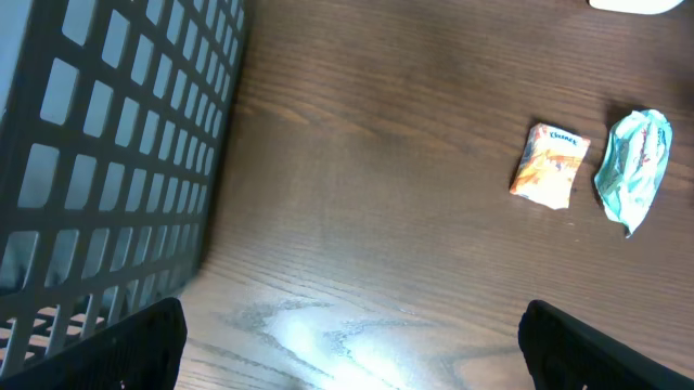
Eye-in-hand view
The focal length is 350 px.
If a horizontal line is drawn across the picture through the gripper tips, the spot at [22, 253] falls above it.
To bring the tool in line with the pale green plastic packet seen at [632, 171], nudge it right.
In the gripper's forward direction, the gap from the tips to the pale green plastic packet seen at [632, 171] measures 23.6 centimetres.
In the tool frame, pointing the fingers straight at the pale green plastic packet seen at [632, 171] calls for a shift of 26.8 centimetres to the right and 5.3 centimetres down.
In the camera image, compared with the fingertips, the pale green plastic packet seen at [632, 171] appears higher.
